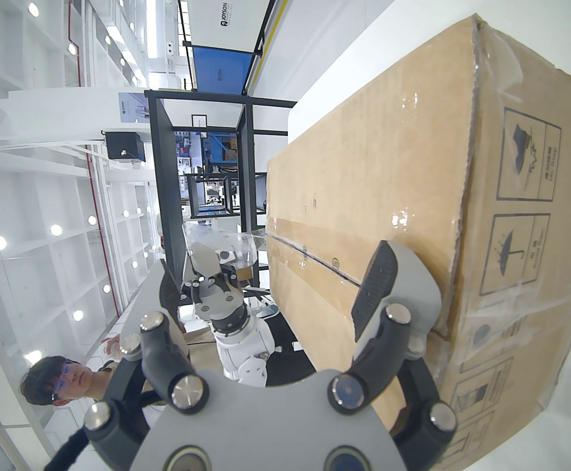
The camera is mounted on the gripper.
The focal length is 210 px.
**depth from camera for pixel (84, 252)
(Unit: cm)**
399.2

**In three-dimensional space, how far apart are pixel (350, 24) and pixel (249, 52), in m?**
2.150

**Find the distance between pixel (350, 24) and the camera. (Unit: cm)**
125.9

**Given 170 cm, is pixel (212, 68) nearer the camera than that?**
No

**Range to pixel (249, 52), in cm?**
281.1

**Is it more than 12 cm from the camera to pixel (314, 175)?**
Yes

